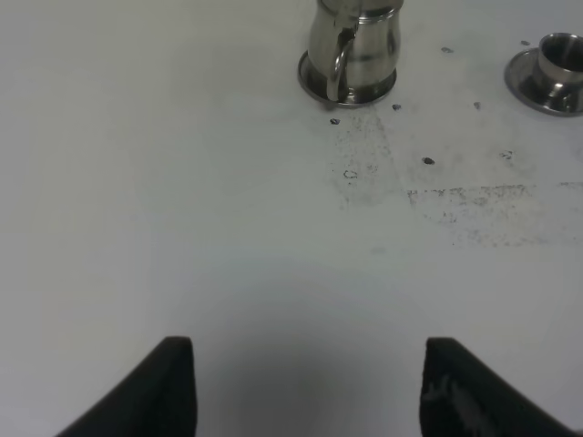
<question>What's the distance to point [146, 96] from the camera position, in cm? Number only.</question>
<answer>51.0</answer>
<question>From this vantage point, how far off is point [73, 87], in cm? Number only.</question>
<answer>51.3</answer>
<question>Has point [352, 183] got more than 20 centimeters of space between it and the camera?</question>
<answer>Yes.</answer>
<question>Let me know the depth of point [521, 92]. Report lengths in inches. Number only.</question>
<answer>20.7</answer>
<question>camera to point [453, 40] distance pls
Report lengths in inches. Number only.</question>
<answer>22.5</answer>
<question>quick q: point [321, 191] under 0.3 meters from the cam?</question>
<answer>No.</answer>
